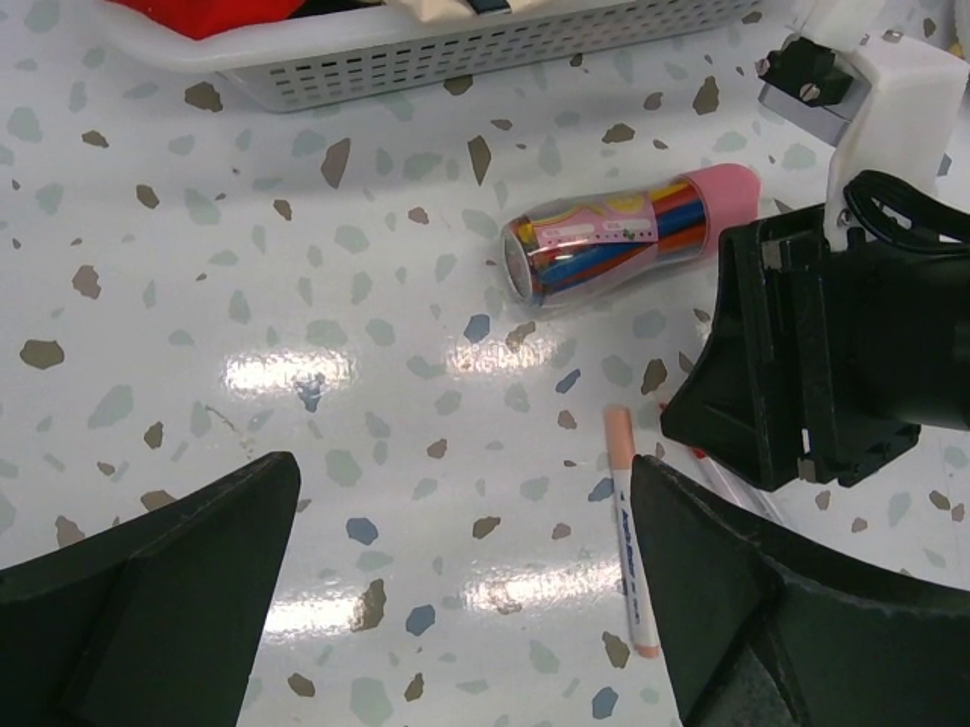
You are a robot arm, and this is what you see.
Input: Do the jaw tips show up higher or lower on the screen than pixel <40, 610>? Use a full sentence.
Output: In the shot, the jaw tips appear higher than pixel <40, 610>.
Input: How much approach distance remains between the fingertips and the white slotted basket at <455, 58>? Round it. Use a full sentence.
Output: Ignoring sideways offset, the white slotted basket at <455, 58> is ahead of the fingertips along the approach axis by 21 cm.
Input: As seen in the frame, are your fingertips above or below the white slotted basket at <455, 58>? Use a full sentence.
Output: In the frame, the fingertips are below the white slotted basket at <455, 58>.
